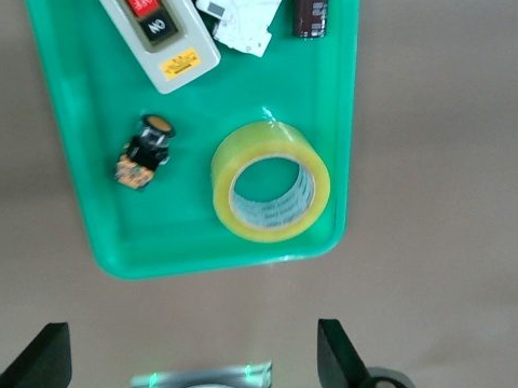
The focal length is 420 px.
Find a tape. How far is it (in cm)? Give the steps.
Pixel: (280, 219)
Opposite edges: (270, 121), (270, 241)
Apparent size = 241 - 121 = 120 px
Actual size ≈ 11.7 cm
Depth = focal length × actual size / apparent size = 420 × 11.7 / 120 = 41.0 cm
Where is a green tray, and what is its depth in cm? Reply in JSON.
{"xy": [160, 231], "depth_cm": 44.9}
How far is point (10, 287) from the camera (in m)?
0.461
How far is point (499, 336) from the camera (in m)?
0.587
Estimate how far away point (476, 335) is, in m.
0.582
